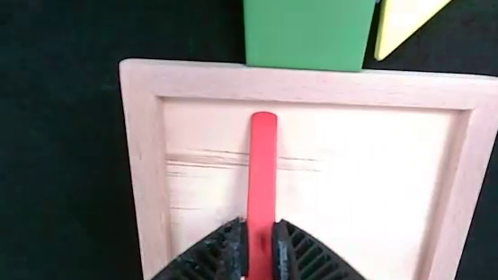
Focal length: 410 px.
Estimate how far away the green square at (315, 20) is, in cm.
12.3
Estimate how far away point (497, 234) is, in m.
0.169
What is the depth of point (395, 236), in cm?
16.8
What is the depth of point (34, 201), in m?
0.155
